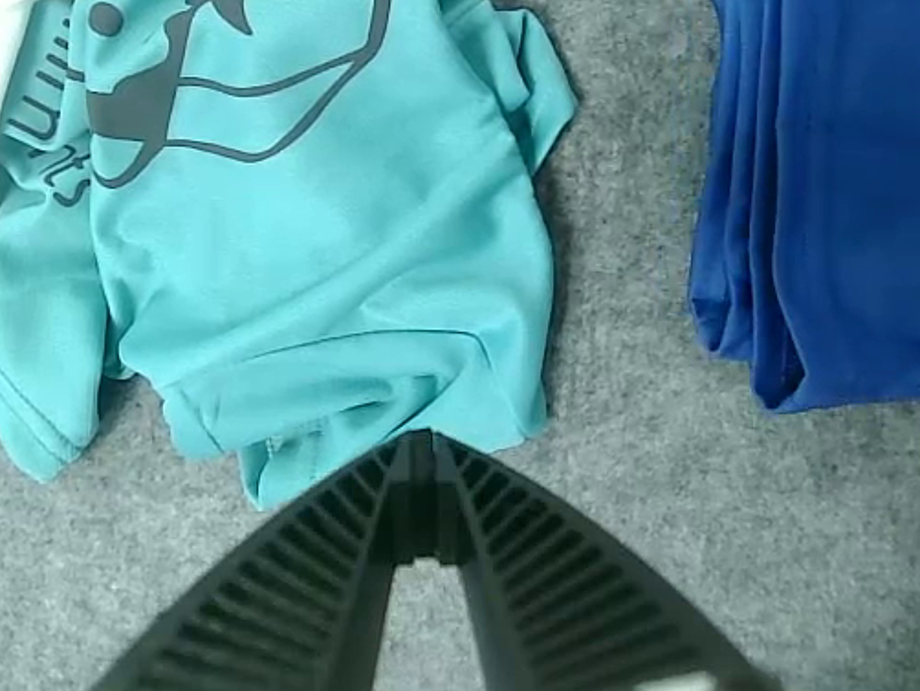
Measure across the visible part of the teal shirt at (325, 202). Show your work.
Real size ≈ 16.7 cm
Edge pixels: (0, 171), (541, 223)
Apparent size = √((541 − 0)² + (223 − 171)²) = 543 px
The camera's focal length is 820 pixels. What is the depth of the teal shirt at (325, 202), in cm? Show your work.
Distance from the camera = focal length × real size ÷ apparent size = 820 × 16.7 ÷ 543 = 25.2 cm
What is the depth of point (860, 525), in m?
0.253
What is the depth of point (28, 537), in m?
0.303
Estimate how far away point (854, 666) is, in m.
0.254
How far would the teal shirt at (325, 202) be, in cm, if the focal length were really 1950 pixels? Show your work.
Distance from the camera = focal length × real size ÷ apparent size = 1950 × 16.7 ÷ 543 = 60.0 cm
